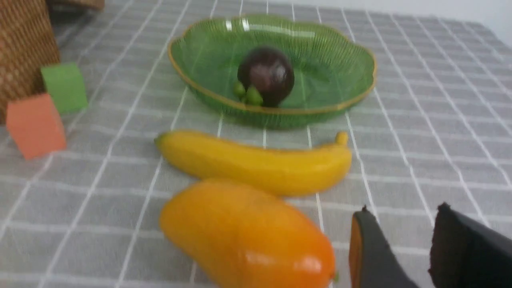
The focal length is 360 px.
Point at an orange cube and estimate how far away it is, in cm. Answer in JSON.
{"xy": [34, 125], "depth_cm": 30.9}
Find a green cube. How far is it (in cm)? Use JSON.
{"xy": [63, 78], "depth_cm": 36.3}
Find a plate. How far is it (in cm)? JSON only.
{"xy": [333, 63], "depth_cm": 48.0}
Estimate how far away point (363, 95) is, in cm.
37.9
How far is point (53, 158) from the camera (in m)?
0.329
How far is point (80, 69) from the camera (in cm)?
45.2
